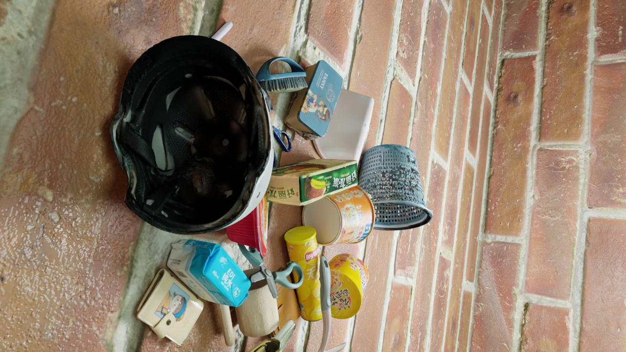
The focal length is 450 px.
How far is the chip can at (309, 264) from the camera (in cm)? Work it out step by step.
Edge pixels: (298, 226), (319, 320)
Physical size parallel to the image plane ≈ 22.0 cm
Size in pixels = √((319 - 298)² + (320 - 226)²) = 96 px
Distance from the camera = focal length × physical size / size in pixels = 450 × 22.0 / 96 = 103.1 cm
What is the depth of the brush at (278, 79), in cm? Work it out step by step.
Edge pixels: (256, 75), (306, 75)
Physical size parallel to the image plane ≈ 10.3 cm
Size in pixels = 306 - 256 = 50 px
Distance from the camera = focal length × physical size / size in pixels = 450 × 10.3 / 50 = 92.7 cm
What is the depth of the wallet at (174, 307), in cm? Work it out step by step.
Edge pixels: (184, 285), (155, 333)
Physical size parallel to the image plane ≈ 9.2 cm
Size in pixels = √((184 - 155)² + (333 - 285)²) = 56 px
Distance from the camera = focal length × physical size / size in pixels = 450 × 9.2 / 56 = 73.9 cm
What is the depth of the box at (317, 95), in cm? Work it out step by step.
Edge pixels: (330, 66), (301, 136)
Physical size parallel to the image plane ≈ 17.1 cm
Size in pixels = √((330 - 301)² + (136 - 66)²) = 76 px
Distance from the camera = focal length × physical size / size in pixels = 450 × 17.1 / 76 = 101.3 cm
